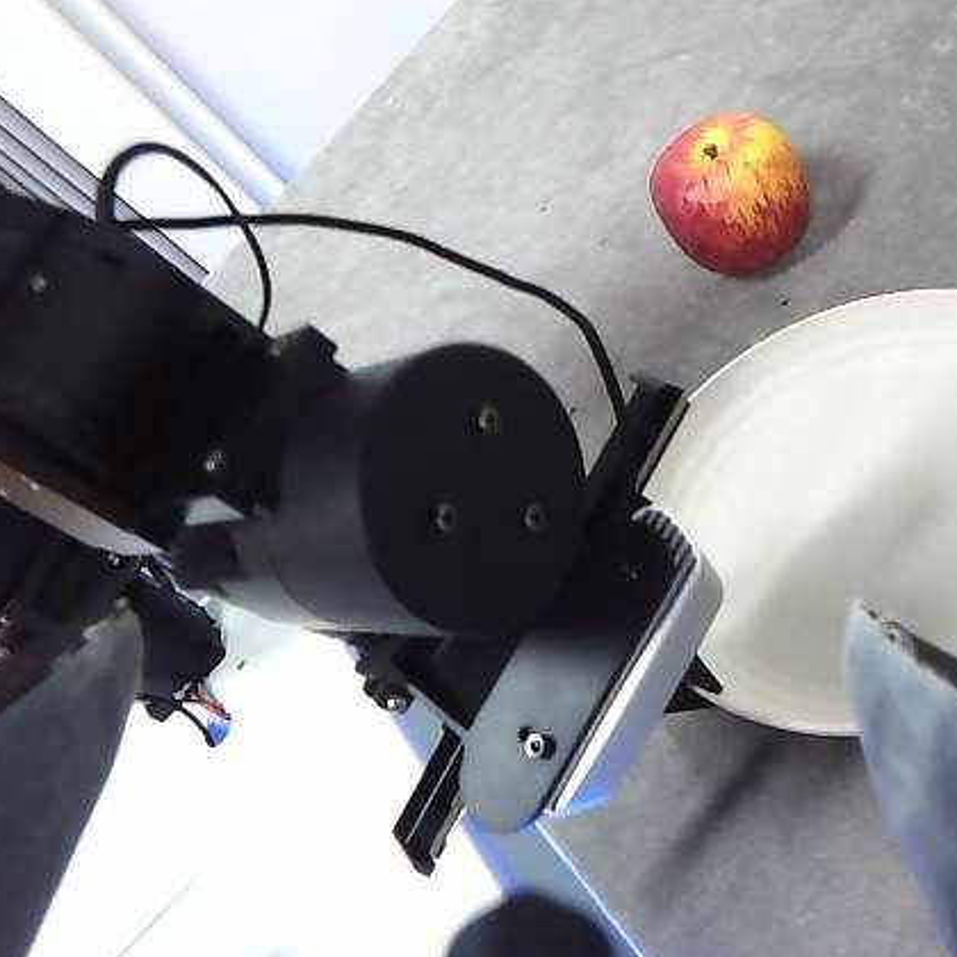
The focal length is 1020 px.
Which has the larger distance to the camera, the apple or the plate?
The apple sits farther back.

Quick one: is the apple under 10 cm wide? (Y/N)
Y

